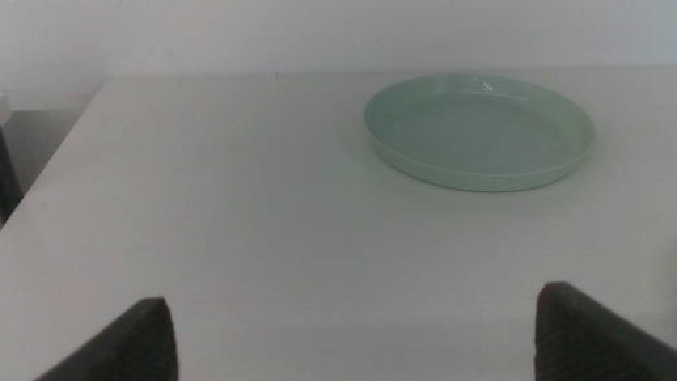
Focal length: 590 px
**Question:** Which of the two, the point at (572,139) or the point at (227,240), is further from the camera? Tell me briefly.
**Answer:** The point at (572,139) is further away.

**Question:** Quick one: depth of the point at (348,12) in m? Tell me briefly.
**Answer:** 0.594m or so.

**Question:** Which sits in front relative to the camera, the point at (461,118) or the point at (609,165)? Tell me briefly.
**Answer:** The point at (609,165).

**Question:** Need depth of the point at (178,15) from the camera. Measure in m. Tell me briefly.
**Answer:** It's roughly 0.593m from the lens.

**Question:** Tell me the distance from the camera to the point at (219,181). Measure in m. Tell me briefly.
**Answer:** Estimated at 0.455m.

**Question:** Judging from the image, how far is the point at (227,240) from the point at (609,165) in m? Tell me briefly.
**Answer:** They're about 0.299m apart.

